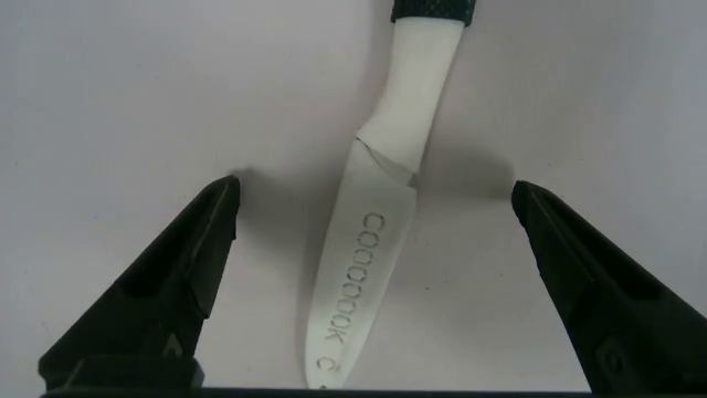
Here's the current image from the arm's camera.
[request] Ranking pixel x=223, y=318 and pixel x=583, y=352 by distance from the camera, which comes out farther?
[reply] Pixel x=223, y=318
[request] Is pixel x=286, y=149 less than 3.8 in from the camera?
[reply] No
[request] Of the two, pixel x=521, y=380 and the knife at x=370, y=253, which is closest to the camera?
[reply] The knife at x=370, y=253
[request] Determine whether pixel x=666, y=210 is located at a distance greater than 2 in from the camera.
[reply] Yes
[request] Let me know the depth of pixel x=343, y=20. (Unit: inches) No need to be exact.
[reply] 5 in
